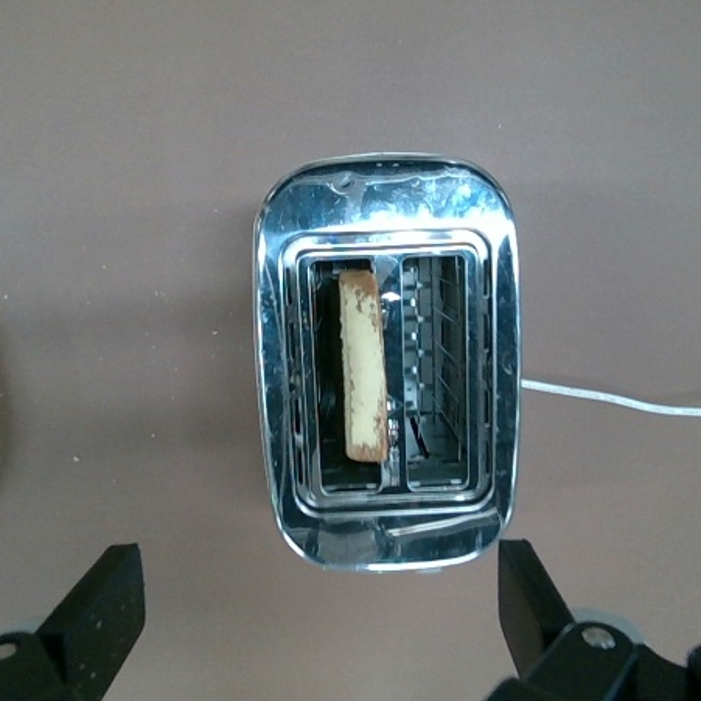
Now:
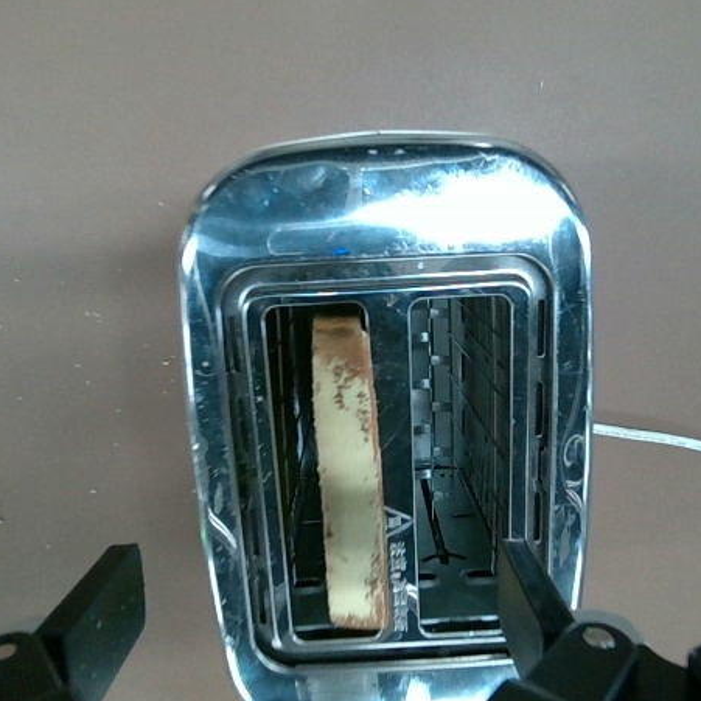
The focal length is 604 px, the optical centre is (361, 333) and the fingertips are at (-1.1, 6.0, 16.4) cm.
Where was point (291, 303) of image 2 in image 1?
[327, 259]
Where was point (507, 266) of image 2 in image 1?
[463, 237]
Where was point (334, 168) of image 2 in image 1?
[355, 174]
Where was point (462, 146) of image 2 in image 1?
[434, 162]
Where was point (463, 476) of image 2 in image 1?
[442, 416]
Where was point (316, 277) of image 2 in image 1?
[343, 242]
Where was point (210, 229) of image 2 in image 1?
[276, 210]
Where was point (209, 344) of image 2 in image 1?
[273, 284]
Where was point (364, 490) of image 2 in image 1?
[374, 360]
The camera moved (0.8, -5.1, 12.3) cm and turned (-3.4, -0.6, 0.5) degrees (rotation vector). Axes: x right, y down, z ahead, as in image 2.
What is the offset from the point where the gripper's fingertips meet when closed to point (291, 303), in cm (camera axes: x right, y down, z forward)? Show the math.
In image 1: (327, 259)
Lens distortion: small
Without the rotation = (327, 259) rotated by (3.4, 0.6, -0.5) degrees = (332, 223)
Disparity in y = 223 - 303 = -80 px
Pixels from centre = 223 - 333 = -110 px
Depth = (focal length * move down - pixels from centre * move ahead) / disparity = (604 * (-5.1) - (-110) * 12.3) / (-80) = (-3080.4 - (-1353)) / (-80) = -1727.4 / (-80) = 21.6 cm
Right of the camera = (x - centre x) * depth / focal length = (291 - 361) * 21.6 / 604 = -2.5 cm
Down from the camera = (y - centre y) * depth / focal length = (303 - 333) * 21.6 / 604 = -1.1 cm
Offset = (right, down, depth) - fingertips = (-2.5, -1.1, 21.6) - (-1.1, 6.0, 16.4) = (-1.4, -7.1, 5.2) cm
Between the fingers? no
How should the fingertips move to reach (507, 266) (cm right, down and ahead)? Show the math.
In image 1: (463, 237)
Lens distortion: small
Without the rotation = (463, 237) rotated by (3.4, 0.6, -0.5) degrees = (470, 199)
Disparity in y = 199 - 266 = -67 px
Pixels from centre = 199 - 333 = -134 px
Depth = (focal length * move down - pixels from centre * move ahead) / disparity = (604 * (-5.1) - (-134) * 12.3) / (-67) = (-3080.4 - (-1648.2)) / (-67) = -1432.2 / (-67) = 21.4 cm
Right of the camera = (x - centre x) * depth / focal length = (507 - 361) * 21.4 / 604 = 5.2 cm
Down from the camera = (y - centre y) * depth / focal length = (266 - 333) * 21.4 / 604 = -2.4 cm
Offset = (right, down, depth) - fingertips = (5.2, -2.4, 21.4) - (-1.1, 6.0, 16.4) = (6.3, -8.4, 5.0) cm
Between the fingers? no
